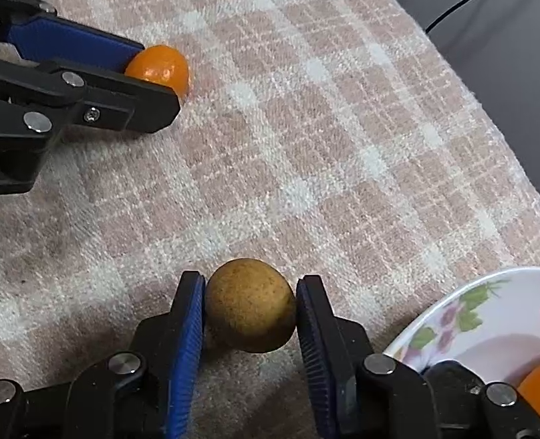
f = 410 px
How far does the floral plate @ (504, 302) lie from the point of view of this shot? Answer in a sentence.
It's roughly 0.129m from the lens.
Report the depth value at the round brown fruit @ (252, 315). Tell me briefly.
Depth: 0.110m.
Relative to the camera, is the spot at pixel (40, 197) nearer than the spot at pixel (119, 365)?
No.
The spot at pixel (377, 246) and the spot at pixel (222, 348): which one is nearer to the camera? Answer in a sentence.
The spot at pixel (222, 348) is closest.
